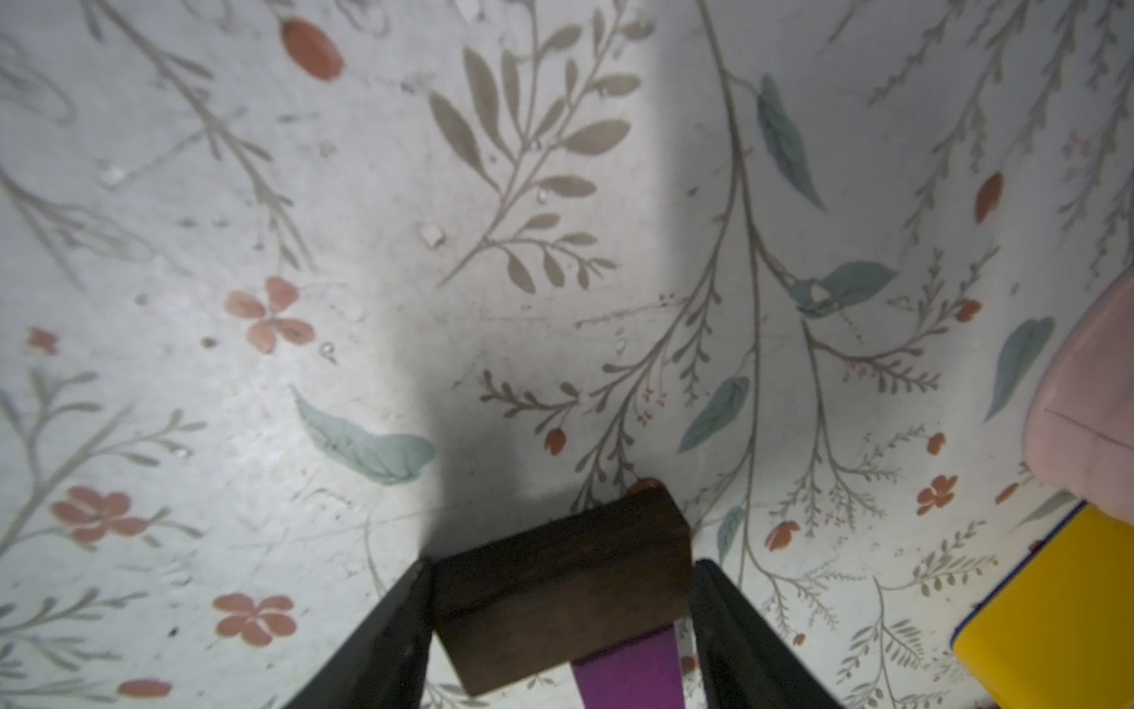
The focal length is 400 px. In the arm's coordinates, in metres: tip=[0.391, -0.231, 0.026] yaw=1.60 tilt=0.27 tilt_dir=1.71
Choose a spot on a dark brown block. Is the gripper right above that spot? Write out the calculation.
Dark brown block: pixel (556, 586)
Going straight down, the gripper lands at: (566, 580)
Offset right in the picture ≈ -0.004 m
Offset up in the picture ≈ 0.008 m
Picture right, in the arm's axes = (cos(yaw), sin(yaw)) = (cos(1.60), sin(1.60)) = (-0.029, 1.000)
Picture up, in the arm's axes = (-sin(yaw), cos(yaw)) = (-1.000, -0.029)
Move = offset right × picture right + offset up × picture up = -0.004 × (-0.029, 1.000) + 0.008 × (-1.000, -0.029) = (-0.008, -0.004) m
Target = tip + move = (0.391, -0.231) + (-0.008, -0.004) = (0.383, -0.235) m
Length of the move = √((-0.008)² + (-0.004)²) = 0.009 m
Lined up (within 0.02 m)? 0.009 < 0.02, so yes
